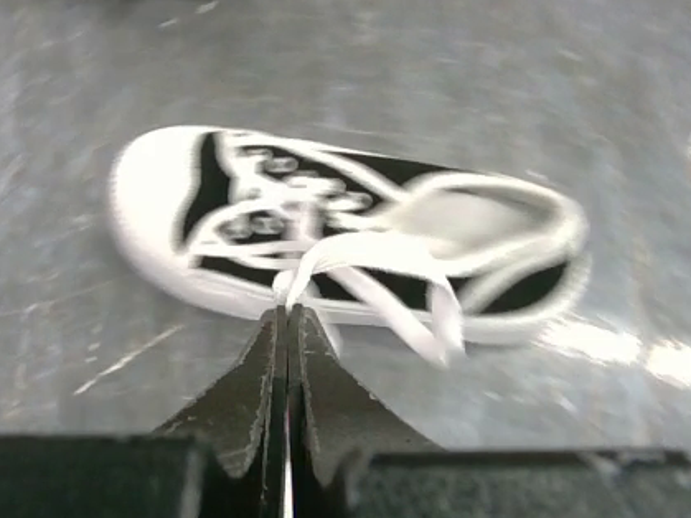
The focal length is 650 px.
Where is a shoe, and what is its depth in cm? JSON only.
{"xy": [244, 223], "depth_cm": 32.6}
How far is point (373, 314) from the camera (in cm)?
32.0
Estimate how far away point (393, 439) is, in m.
0.08
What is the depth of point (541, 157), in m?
0.37
